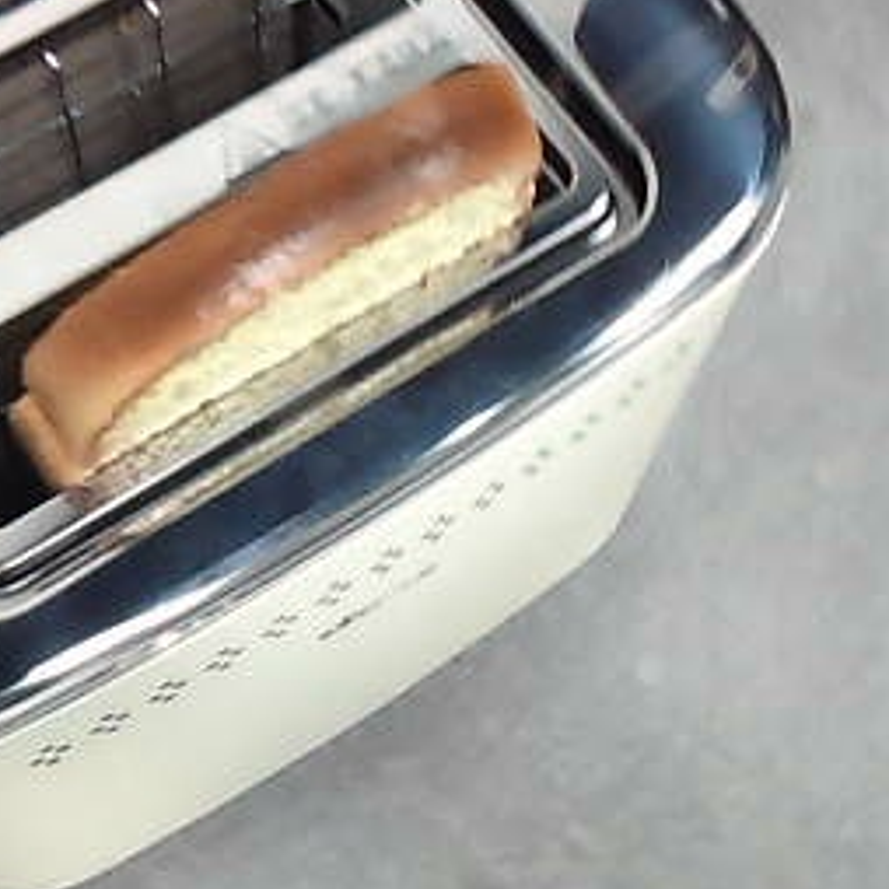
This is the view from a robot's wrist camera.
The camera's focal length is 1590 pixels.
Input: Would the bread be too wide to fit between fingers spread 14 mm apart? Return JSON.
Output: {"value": true}
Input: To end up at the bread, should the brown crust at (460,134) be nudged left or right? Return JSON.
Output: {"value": "left"}
